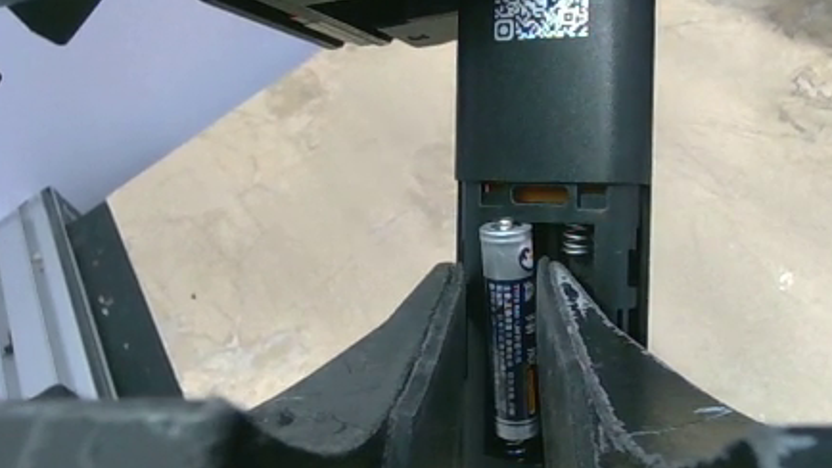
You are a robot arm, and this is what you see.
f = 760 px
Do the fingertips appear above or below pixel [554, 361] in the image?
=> Above
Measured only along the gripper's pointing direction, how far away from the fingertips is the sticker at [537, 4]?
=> 33 millimeters
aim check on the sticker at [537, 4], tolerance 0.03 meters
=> No
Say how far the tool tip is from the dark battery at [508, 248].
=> 15 millimeters
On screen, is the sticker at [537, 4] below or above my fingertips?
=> Above
